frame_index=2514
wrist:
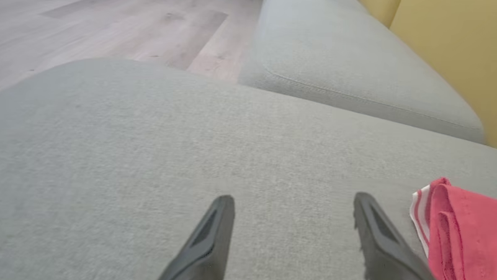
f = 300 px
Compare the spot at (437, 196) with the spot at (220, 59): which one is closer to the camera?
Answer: spot at (437, 196)
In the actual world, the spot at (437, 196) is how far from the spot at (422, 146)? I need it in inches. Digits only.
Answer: 6.9
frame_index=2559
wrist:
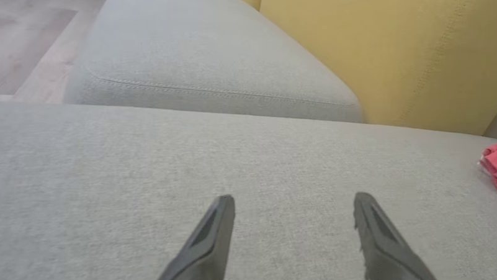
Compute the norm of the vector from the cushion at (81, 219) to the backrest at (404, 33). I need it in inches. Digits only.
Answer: 25.6
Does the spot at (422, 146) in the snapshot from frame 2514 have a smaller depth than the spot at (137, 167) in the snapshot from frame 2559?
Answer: no
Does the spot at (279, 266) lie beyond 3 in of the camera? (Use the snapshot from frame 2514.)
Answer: yes
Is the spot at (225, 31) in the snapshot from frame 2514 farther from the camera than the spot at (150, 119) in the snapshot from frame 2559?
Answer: yes
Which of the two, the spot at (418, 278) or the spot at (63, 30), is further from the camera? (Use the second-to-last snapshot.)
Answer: spot at (63, 30)
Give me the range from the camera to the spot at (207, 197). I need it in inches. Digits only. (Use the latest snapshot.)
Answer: 8.9
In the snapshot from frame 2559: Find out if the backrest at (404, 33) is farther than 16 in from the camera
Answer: yes
